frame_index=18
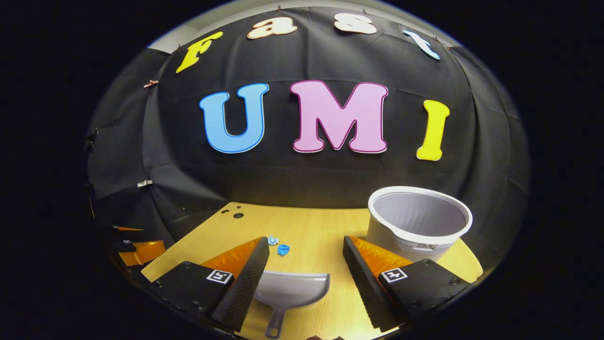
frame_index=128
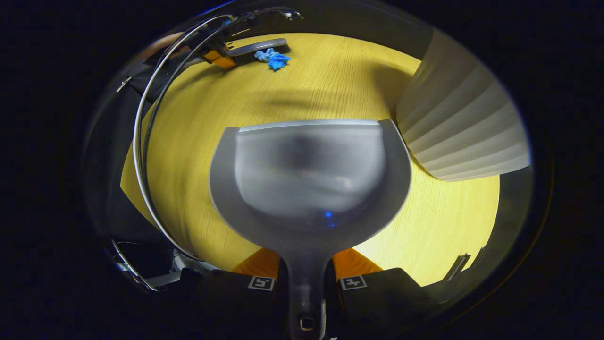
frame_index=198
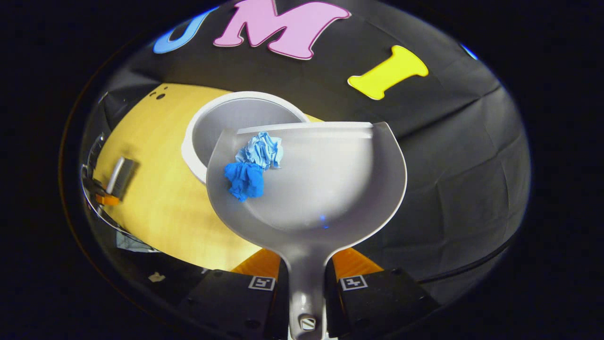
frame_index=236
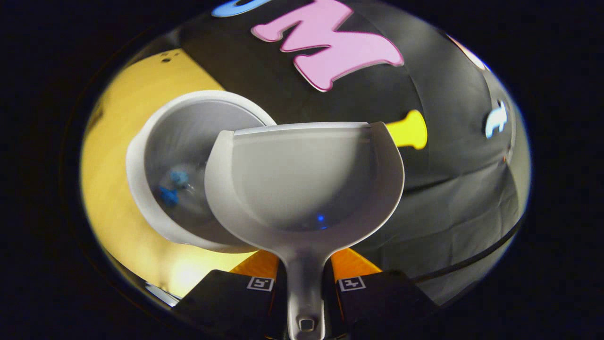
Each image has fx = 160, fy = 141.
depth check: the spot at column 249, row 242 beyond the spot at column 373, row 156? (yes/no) No.
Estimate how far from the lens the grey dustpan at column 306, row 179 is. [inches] 6.2
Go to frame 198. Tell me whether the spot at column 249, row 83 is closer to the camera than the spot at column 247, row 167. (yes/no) No.
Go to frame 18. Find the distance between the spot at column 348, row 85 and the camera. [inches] 16.7
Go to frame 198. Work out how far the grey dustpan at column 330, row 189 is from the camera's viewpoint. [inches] 6.2
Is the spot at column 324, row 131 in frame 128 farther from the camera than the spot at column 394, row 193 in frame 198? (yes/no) Yes.
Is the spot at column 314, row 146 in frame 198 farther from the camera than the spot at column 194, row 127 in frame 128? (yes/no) No.
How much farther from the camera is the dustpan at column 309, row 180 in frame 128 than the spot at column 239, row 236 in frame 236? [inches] 2.0
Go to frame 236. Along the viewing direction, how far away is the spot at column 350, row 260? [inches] 3.6
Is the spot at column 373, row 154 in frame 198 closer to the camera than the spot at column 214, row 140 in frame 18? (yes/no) Yes.
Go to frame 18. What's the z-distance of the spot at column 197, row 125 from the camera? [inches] 21.5
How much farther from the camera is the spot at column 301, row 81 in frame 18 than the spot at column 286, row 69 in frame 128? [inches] 8.6
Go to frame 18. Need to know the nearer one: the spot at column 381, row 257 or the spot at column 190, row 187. spot at column 381, row 257
